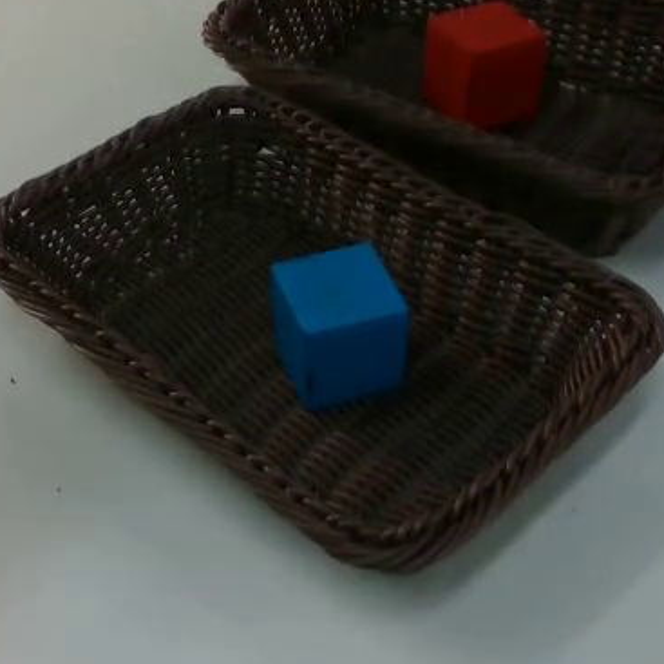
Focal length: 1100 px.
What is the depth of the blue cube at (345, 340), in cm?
50.6
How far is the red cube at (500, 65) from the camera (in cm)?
61.5
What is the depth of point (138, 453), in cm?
51.8
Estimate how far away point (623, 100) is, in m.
0.660
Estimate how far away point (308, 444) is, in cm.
49.7
